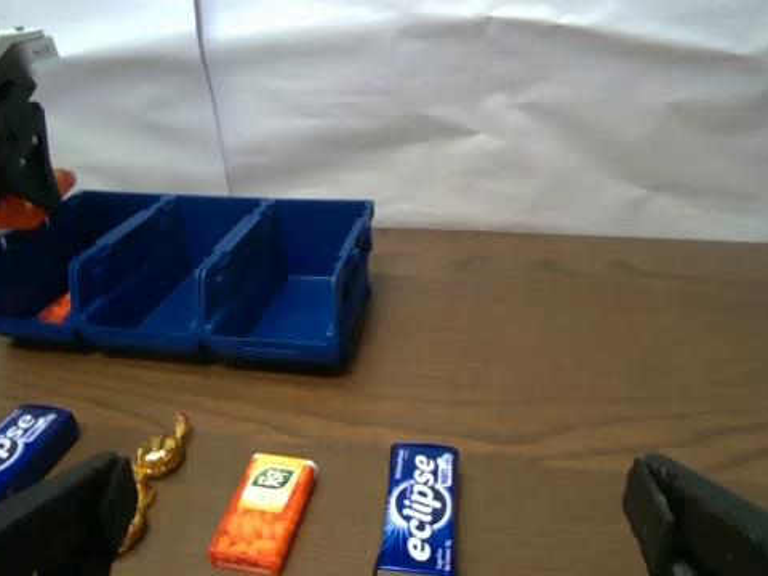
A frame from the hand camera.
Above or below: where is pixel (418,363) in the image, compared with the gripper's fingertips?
Above
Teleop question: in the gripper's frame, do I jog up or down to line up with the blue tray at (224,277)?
Down
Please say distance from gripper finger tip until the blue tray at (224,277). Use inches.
12.6in
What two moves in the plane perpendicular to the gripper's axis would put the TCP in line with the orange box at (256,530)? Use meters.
Left by 0.068m, down by 0.156m
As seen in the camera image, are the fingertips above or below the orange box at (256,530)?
Above
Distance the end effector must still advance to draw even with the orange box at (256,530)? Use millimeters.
100mm
